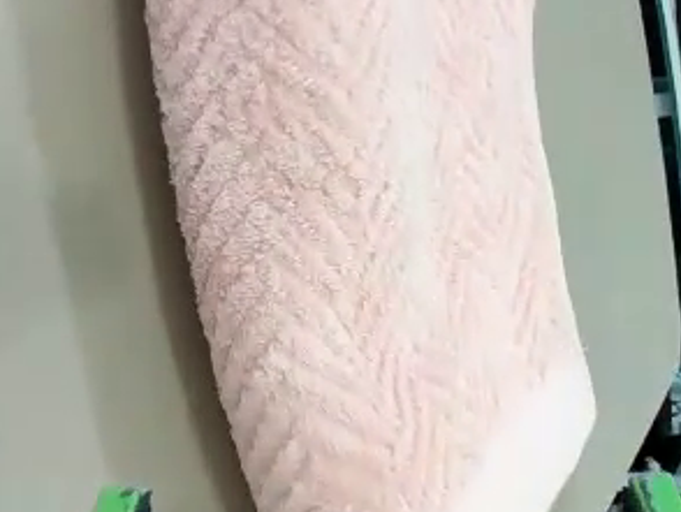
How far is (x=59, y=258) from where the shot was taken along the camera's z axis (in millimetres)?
199

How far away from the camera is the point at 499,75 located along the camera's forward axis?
0.981 ft

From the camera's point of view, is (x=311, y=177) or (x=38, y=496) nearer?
(x=38, y=496)

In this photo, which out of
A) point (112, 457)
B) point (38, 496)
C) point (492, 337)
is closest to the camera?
point (38, 496)

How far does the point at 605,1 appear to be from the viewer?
66.2 centimetres

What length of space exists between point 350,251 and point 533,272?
119 mm

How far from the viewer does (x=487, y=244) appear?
11.05 inches

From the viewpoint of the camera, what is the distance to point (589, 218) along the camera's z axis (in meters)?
0.571

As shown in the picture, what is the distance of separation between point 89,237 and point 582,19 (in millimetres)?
485

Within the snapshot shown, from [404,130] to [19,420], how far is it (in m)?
0.125

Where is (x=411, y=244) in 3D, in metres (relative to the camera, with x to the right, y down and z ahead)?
(0.019, -0.003, 0.229)

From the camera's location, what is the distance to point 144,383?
0.220 meters

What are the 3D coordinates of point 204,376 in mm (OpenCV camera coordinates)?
(-40, 35, 241)

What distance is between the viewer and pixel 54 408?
19.4cm

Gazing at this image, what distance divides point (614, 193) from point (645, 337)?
0.490 ft

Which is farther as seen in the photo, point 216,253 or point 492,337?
point 492,337

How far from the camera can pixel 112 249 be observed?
8.44 inches

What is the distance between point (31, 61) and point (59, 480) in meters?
0.103

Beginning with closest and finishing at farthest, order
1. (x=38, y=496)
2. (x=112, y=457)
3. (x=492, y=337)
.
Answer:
(x=38, y=496) → (x=112, y=457) → (x=492, y=337)

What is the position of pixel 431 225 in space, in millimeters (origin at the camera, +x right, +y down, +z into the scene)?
(26, -9, 238)

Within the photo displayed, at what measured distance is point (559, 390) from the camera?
0.318 meters

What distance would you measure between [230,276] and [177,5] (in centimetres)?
7.1
